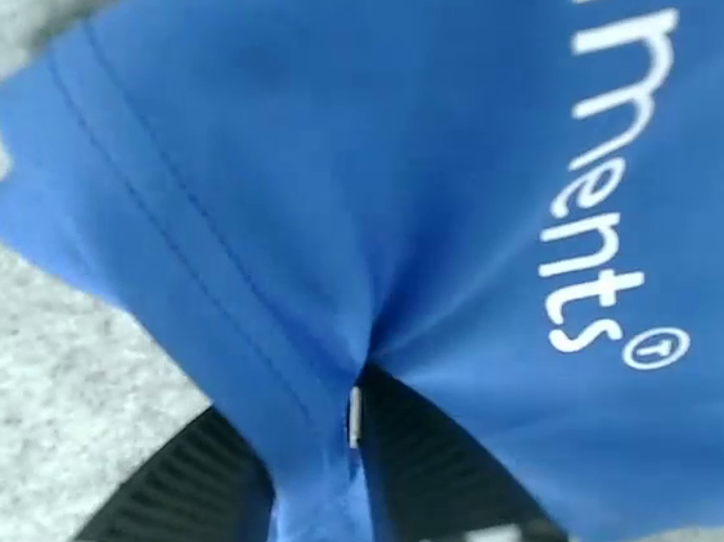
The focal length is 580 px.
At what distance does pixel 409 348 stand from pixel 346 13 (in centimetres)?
6.4

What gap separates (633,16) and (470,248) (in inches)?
1.59

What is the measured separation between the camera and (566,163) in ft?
0.299

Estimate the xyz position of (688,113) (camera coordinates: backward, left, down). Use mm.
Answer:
(-88, -49, -24)

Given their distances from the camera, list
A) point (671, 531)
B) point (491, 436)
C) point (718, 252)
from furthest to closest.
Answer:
point (671, 531) → point (491, 436) → point (718, 252)

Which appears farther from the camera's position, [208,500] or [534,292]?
[534,292]

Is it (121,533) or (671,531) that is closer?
(121,533)

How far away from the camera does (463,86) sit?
0.082m

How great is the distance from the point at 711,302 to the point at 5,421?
5.56 inches

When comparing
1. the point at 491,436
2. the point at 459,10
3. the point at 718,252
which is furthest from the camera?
the point at 491,436

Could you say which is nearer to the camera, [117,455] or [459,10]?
[459,10]

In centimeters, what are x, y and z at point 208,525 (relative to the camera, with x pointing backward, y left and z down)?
(-8.2, 2.2, 3.6)

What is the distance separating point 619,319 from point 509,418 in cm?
3.3

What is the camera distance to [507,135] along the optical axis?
87 mm

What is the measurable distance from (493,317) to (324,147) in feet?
0.158

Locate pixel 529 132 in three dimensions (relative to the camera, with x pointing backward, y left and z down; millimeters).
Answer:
(-87, -25, -21)

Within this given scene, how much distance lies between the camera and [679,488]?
147 millimetres

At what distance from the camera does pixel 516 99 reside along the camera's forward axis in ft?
0.276

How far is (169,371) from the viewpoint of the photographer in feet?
0.371

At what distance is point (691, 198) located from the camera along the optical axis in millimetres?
98

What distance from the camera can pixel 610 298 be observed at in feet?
0.362

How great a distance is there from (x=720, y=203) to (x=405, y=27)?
6.3cm

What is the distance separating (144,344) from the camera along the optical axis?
10.9cm
